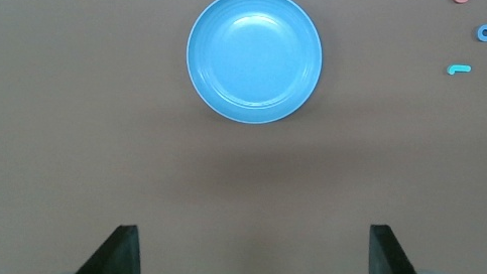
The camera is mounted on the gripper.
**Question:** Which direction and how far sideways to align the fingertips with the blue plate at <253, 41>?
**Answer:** 3.1 cm left

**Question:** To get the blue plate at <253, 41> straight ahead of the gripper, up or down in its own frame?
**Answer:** up

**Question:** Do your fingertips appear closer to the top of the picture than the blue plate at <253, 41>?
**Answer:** no

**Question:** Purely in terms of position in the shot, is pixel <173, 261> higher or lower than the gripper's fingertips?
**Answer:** lower

